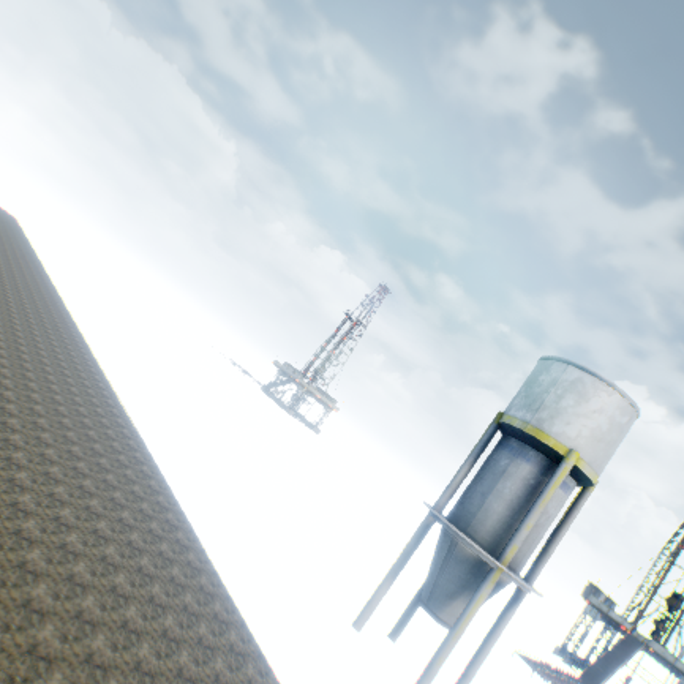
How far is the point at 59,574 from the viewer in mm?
10117

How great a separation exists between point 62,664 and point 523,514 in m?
14.8

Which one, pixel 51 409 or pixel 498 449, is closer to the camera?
pixel 51 409

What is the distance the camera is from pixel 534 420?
1864 cm

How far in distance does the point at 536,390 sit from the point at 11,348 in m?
20.7

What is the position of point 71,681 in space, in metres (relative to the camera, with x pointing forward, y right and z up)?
(8.06, -4.16, -5.26)

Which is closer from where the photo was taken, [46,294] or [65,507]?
[65,507]

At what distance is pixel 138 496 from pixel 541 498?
43.9 feet

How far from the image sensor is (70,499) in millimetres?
12949

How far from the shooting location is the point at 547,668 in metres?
38.0

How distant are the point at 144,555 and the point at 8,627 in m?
5.01

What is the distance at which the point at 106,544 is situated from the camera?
40.3 ft

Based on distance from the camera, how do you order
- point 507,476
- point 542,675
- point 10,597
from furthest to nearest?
point 542,675 → point 507,476 → point 10,597

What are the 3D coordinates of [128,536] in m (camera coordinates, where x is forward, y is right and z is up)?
(13.36, -5.49, -5.03)

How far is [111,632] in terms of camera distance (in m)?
9.65

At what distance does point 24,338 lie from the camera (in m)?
22.7

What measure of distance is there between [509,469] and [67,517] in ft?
46.9

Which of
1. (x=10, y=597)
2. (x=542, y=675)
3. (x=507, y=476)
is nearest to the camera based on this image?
(x=10, y=597)

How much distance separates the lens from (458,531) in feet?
57.5

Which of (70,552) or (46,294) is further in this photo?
(46,294)

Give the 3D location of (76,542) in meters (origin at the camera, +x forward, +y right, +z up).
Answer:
(11.48, -5.87, -4.46)

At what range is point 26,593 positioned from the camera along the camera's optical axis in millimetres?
9049

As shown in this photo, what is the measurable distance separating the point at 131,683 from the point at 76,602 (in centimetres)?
188
